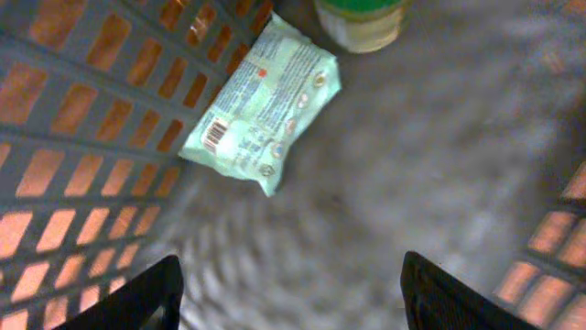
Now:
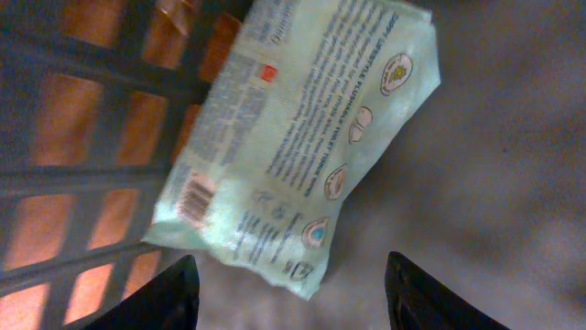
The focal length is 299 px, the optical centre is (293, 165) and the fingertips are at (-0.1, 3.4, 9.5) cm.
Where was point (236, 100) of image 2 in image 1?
[245, 83]
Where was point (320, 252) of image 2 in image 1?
[279, 162]
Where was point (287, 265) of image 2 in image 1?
[262, 166]
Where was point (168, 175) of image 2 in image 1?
[201, 118]
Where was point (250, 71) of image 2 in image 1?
[253, 70]
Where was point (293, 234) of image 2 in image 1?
[267, 148]
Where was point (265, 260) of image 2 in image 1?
[250, 163]
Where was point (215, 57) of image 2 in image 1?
[235, 61]
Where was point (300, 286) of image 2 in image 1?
[266, 181]
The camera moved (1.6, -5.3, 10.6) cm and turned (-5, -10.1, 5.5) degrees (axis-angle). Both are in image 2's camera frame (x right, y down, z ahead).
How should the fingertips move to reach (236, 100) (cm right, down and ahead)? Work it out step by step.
In image 1: (245, 83)
Lens distortion: small
Corrected for the turn = (245, 83) rotated by (5, 10.1, -5.5) degrees = (289, 58)
Shift in x = 289 − 236 = 53 px
Pixels from centre = 289 − 293 = -4 px
Depth = (focal length × move right − pixels from centre × move ahead) ÷ shift = (299 × 1.6 − (-4) × 10.6) ÷ 53 = (478.4 − (-42.4)) ÷ 53 = 520.8 ÷ 53 = 9.8 cm
Right of the camera = (x − centre x) × depth ÷ focal length = (236 − 293) × 9.8 ÷ 299 = -1.9 cm
Down from the camera = (y − centre y) × depth ÷ focal length = (100 − 165) × 9.8 ÷ 299 = -2.1 cm
From the fingertips = (right, down, depth) − fingertips = (-1.9, -2.1, 9.8) − (-0.1, 3.4, 9.5) = (-1.8, -5.5, 0.3) cm
Between the fingers? no
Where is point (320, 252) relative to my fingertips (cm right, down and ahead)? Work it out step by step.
In image 1: (279, 162)
Lens distortion: small
Corrected for the turn = (279, 162) rotated by (5, 10.1, -5.5) degrees = (330, 134)
Shift in y = 134 − 252 = -118 px
Pixels from centre = 134 − 165 = -31 px
Depth = (focal length × move down − pixels from centre × move ahead) ÷ shift = (299 × (-5.3) − (-31) × 10.6) ÷ (-118) = (-1584.7 − (-328.6)) ÷ (-118) = -1256.1 ÷ (-118) = 10.6 cm
Right of the camera = (x − centre x) × depth ÷ focal length = (320 − 293) × 10.6 ÷ 299 = 1.0 cm
Down from the camera = (y − centre y) × depth ÷ focal length = (252 − 165) × 10.6 ÷ 299 = 3.1 cm
From the fingertips = (right, down, depth) − fingertips = (1.0, 3.1, 10.6) − (-0.1, 3.4, 9.5) = (1.1, -0.3, 1.1) cm
Between the fingers? maybe
